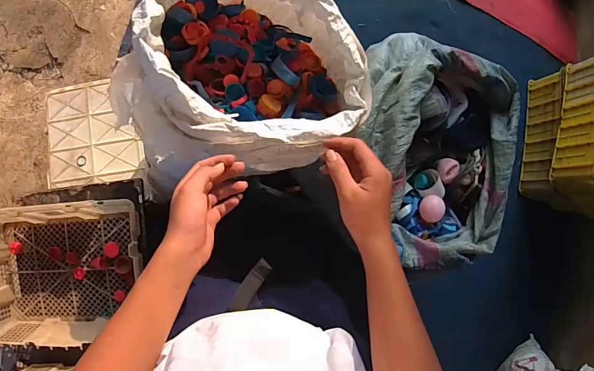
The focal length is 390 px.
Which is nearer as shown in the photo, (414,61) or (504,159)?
(414,61)

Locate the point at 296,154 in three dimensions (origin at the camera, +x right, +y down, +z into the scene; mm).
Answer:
(0, -47, 583)

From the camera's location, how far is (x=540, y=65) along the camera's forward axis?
6.300ft

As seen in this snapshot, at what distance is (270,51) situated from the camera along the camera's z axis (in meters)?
0.676

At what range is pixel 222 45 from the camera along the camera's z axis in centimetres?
65.3

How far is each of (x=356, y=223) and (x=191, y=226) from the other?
19.3 cm

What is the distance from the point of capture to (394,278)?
0.449 meters

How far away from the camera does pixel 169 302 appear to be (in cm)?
41.7

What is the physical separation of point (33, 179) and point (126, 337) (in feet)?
4.161

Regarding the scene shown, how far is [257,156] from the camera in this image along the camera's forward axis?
0.569 meters

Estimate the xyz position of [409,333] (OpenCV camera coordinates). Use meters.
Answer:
(0.139, 0.170, 0.424)

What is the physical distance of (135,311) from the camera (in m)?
0.391

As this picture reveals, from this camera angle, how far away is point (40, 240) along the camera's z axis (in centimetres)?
90.0

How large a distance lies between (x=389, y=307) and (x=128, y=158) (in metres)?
0.918

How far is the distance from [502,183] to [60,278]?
1.195 metres

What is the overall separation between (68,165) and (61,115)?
0.560ft

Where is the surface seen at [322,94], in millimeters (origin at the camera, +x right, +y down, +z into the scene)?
(52, -172, 727)

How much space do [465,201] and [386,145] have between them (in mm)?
347

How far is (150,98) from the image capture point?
1.798 feet
